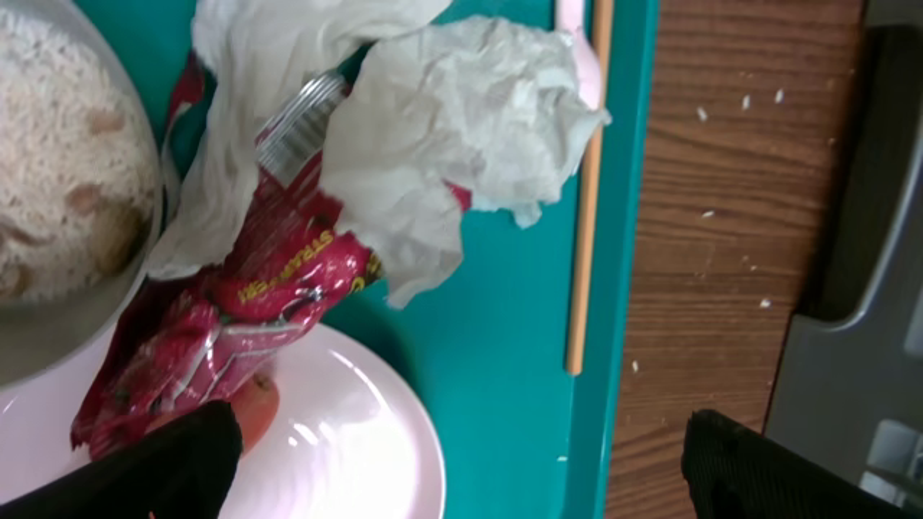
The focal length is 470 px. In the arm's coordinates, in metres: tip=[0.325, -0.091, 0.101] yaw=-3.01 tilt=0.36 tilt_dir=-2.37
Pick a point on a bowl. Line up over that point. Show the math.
Bowl: at (49, 330)
Where the gripper would land: (387, 280)
Error right in the picture ≈ -0.105 m
Error up in the picture ≈ 0.000 m
Picture right, in the arm's axes = (cos(yaw), sin(yaw)) = (cos(-3.01), sin(-3.01)) = (-0.991, -0.131)
Picture up, in the arm's axes = (-sin(yaw), cos(yaw)) = (0.131, -0.991)
Move = error right · picture right + error up · picture up = -0.105 · (-0.991, -0.131) + 0.000 · (0.131, -0.991) = (0.104, 0.014) m
New position = tip + move = (0.325, -0.091) + (0.104, 0.014) = (0.429, -0.077) m
Distance to move = √(0.104² + 0.014²) = 0.105 m
Lined up to begin with (within 0.02 m)? 0.105 ≥ 0.02, so no
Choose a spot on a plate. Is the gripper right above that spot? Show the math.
Plate: at (343, 460)
Where the gripper would land: (387, 280)
Error right in the picture ≈ -0.022 m
Error up in the picture ≈ -0.080 m
Picture right, in the arm's axes = (cos(yaw), sin(yaw)) = (cos(-3.01), sin(-3.01)) = (-0.991, -0.131)
Picture up, in the arm's axes = (-sin(yaw), cos(yaw)) = (0.131, -0.991)
Move = error right · picture right + error up · picture up = -0.022 · (-0.991, -0.131) + (-0.080) · (0.131, -0.991) = (0.011, 0.082) m
New position = tip + move = (0.325, -0.091) + (0.011, 0.082) = (0.336, -0.009) m
Distance to move = √(0.011² + 0.082²) = 0.083 m
Lined up (within 0.02 m)? 0.083 ≥ 0.02, so no
